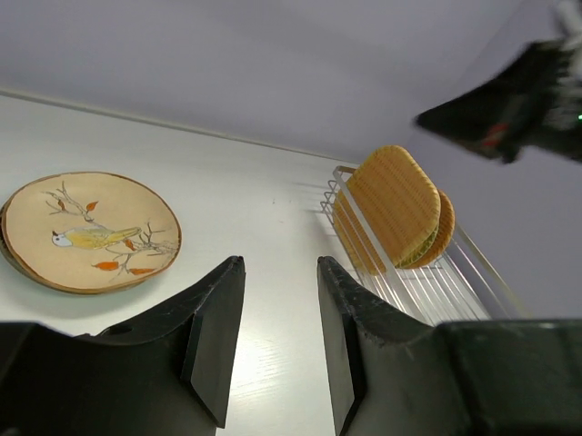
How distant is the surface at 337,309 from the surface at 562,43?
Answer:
I get 32.1 centimeters.
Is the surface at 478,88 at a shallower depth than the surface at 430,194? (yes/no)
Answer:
Yes.
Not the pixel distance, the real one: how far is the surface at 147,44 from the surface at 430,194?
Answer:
It's about 54.2 centimeters.
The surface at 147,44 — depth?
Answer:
The camera is 61.6 centimeters from the surface at 147,44.
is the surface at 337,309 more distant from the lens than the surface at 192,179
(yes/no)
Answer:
No.
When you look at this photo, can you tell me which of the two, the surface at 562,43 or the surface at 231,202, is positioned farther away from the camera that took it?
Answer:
Farther: the surface at 231,202
